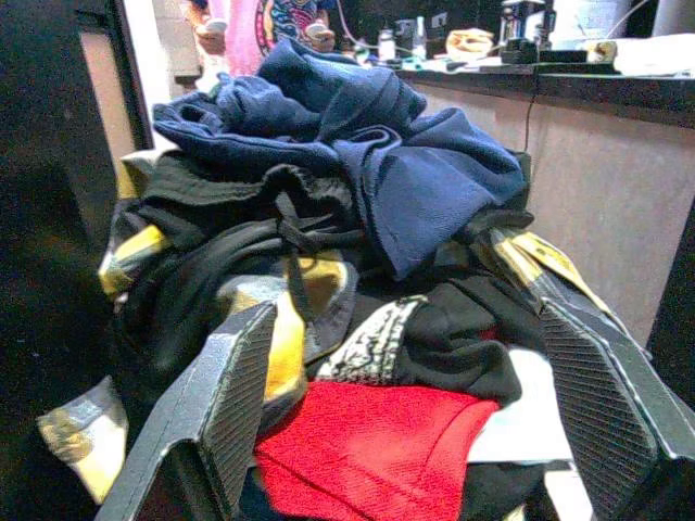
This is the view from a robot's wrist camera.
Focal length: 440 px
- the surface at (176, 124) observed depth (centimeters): 29
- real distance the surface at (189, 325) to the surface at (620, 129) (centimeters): 80
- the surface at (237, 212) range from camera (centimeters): 28
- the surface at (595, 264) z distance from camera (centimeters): 83
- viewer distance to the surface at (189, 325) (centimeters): 23
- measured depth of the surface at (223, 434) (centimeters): 7
